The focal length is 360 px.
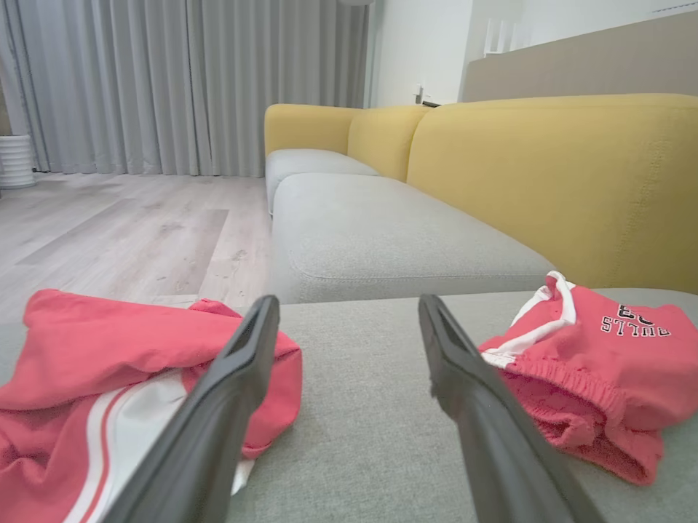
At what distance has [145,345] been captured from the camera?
0.200m

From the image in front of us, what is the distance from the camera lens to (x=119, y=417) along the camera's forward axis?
7.09 inches

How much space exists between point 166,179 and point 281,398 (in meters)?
3.324

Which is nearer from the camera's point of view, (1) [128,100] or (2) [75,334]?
(2) [75,334]

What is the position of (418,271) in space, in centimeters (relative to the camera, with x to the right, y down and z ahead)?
(12.1, 1.9, 62.5)

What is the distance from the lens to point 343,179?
131.2 cm

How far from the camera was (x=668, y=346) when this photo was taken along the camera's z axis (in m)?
0.284

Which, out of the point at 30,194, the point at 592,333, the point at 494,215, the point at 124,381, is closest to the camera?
the point at 124,381

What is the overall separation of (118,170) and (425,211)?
3.311 m

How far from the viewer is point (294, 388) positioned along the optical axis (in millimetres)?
218

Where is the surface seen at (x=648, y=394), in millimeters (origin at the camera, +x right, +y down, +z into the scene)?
(188, 84, 214)

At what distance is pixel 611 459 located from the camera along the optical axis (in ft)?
0.687

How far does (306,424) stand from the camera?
235 millimetres

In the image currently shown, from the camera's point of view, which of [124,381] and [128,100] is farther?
[128,100]

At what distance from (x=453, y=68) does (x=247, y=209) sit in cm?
141.7

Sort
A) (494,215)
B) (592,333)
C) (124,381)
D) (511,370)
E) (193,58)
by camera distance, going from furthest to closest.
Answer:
1. (193,58)
2. (494,215)
3. (592,333)
4. (511,370)
5. (124,381)

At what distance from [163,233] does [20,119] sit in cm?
228.6

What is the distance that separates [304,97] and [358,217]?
2.958 meters

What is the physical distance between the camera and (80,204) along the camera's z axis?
216.2cm

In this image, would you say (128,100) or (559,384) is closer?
(559,384)

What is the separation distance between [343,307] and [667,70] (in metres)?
1.069

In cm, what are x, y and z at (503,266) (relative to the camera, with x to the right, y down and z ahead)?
(29.1, 1.0, 67.1)

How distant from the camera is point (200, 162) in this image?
336.7 centimetres
